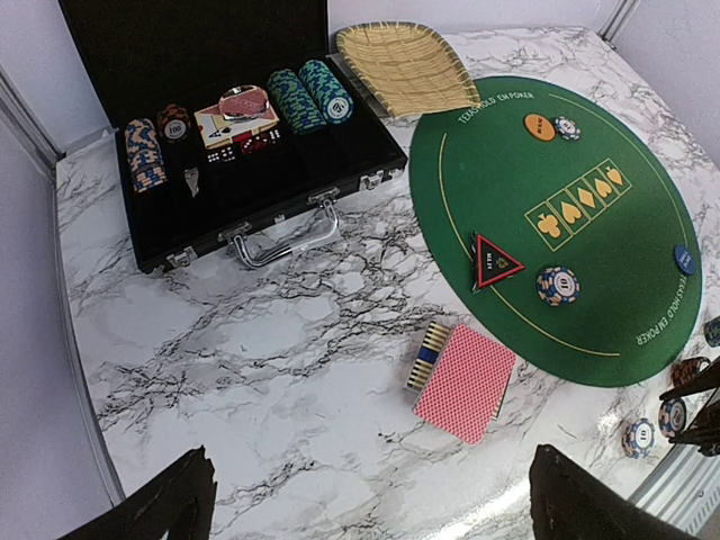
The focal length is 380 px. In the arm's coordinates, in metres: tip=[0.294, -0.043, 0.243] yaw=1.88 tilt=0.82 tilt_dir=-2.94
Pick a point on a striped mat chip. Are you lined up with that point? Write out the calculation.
Striped mat chip: at (557, 285)
Where the gripper would land, going straight down: (340, 440)
Offset right in the image ≈ 0.225 m
Offset up in the image ≈ 0.143 m
Image right, in the arm's axes = (cos(yaw), sin(yaw)) = (cos(1.88), sin(1.88)) = (-0.304, 0.953)
Image up, in the arm's axes = (-sin(yaw), cos(yaw)) = (-0.953, -0.304)
Move = offset right × image right + offset up × image up = 0.225 × (-0.304, 0.953) + 0.143 × (-0.953, -0.304) = (-0.205, 0.171) m
Goal = tip + move = (0.294, -0.043) + (-0.205, 0.171) = (0.089, 0.128) m
Length of the move = √((-0.205)² + 0.171²) = 0.267 m
Lined up (within 0.02 m)? 0.267 ≥ 0.02, so no
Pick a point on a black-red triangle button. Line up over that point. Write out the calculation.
Black-red triangle button: at (493, 261)
Where the gripper would land, going straight down: (340, 440)
Offset right in the image ≈ 0.155 m
Offset up in the image ≈ 0.171 m
Image right, in the arm's axes = (cos(yaw), sin(yaw)) = (cos(1.88), sin(1.88)) = (-0.304, 0.953)
Image up, in the arm's axes = (-sin(yaw), cos(yaw)) = (-0.953, -0.304)
Move = offset right × image right + offset up × image up = 0.155 × (-0.304, 0.953) + 0.171 × (-0.953, -0.304) = (-0.210, 0.096) m
Goal = tip + move = (0.294, -0.043) + (-0.210, 0.096) = (0.084, 0.053) m
Length of the move = √((-0.210)² + 0.096²) = 0.231 m
Lined up already (within 0.02 m)? 0.231 ≥ 0.02, so no
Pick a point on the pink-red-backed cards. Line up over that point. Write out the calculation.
Pink-red-backed cards: at (467, 383)
Where the gripper would land, going straight down: (340, 440)
Offset right in the image ≈ 0.105 m
Offset up in the image ≈ 0.045 m
Image right, in the arm's axes = (cos(yaw), sin(yaw)) = (cos(1.88), sin(1.88)) = (-0.304, 0.953)
Image up, in the arm's axes = (-sin(yaw), cos(yaw)) = (-0.953, -0.304)
Move = offset right × image right + offset up × image up = 0.105 × (-0.304, 0.953) + 0.045 × (-0.953, -0.304) = (-0.075, 0.086) m
Goal = tip + move = (0.294, -0.043) + (-0.075, 0.086) = (0.219, 0.043) m
Length of the move = √((-0.075)² + 0.086²) = 0.114 m
Lined up already (within 0.02 m)? 0.114 ≥ 0.02, so no
